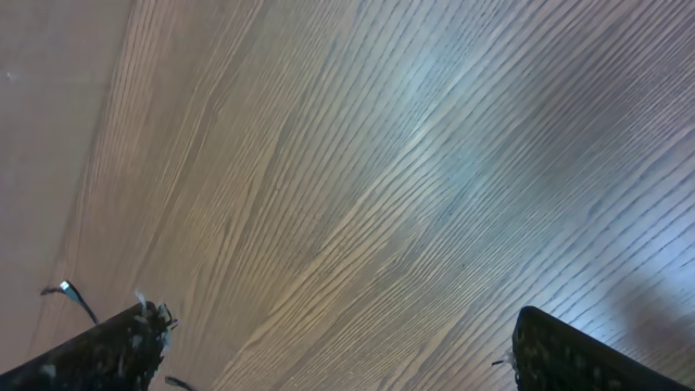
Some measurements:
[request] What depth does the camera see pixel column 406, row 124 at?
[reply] 13.8 in.
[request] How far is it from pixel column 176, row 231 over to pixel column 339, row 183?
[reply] 10.9 in.
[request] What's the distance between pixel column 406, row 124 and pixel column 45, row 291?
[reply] 31.1 in.
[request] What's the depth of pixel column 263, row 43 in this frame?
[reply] 15.2 in.
